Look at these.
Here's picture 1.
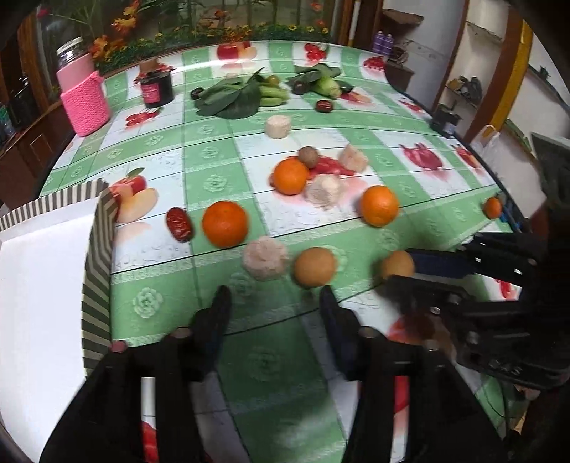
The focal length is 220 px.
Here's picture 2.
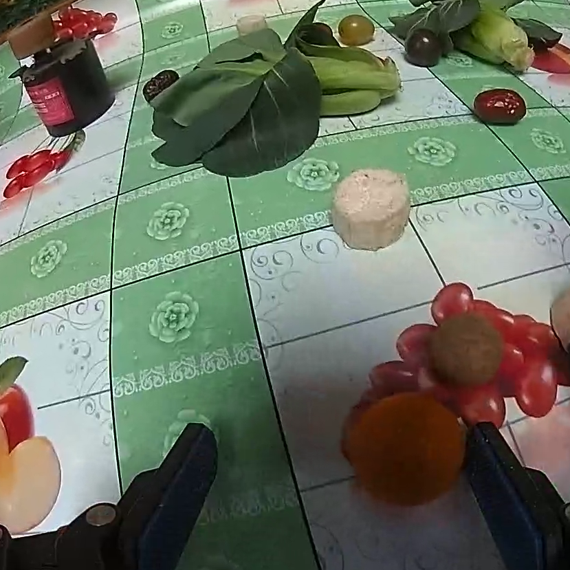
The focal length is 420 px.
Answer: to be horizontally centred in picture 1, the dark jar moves right.
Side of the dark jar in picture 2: left.
